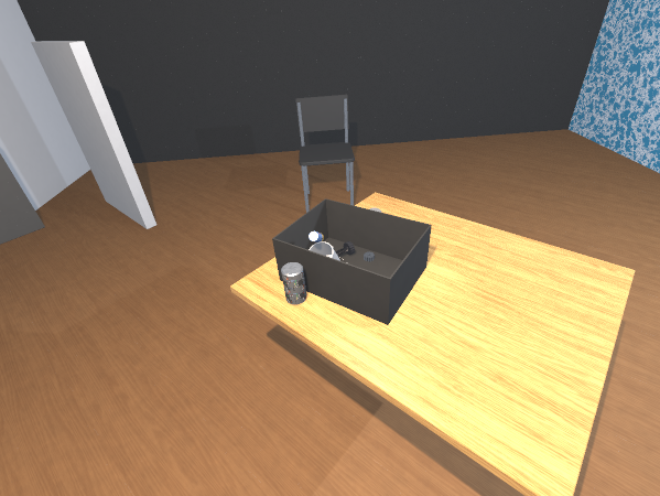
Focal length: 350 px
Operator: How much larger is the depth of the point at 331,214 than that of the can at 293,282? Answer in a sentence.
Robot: From the camera, the point at 331,214 is more distant than the can at 293,282 by 28 cm.
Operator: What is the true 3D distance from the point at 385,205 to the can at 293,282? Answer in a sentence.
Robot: As the crow flies, the point at 385,205 to the can at 293,282 is 71 cm.
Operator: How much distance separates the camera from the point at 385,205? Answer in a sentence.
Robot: The point at 385,205 is at a depth of 157 cm.
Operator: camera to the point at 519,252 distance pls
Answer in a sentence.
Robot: In camera coordinates, the point at 519,252 has a depth of 123 cm.
